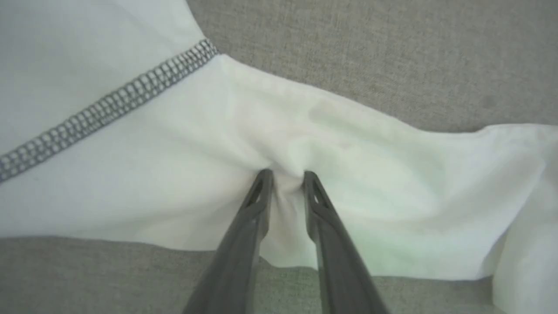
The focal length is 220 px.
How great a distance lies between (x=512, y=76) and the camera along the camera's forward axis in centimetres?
13.1

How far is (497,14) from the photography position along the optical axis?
4.97 inches

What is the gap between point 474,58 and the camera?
12.7 cm

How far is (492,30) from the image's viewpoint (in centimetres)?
12.7

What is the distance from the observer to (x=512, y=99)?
0.439ft

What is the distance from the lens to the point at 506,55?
0.129m

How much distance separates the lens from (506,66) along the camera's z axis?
13.0 centimetres

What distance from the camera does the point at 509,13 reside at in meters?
0.126

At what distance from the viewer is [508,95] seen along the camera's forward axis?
133 mm
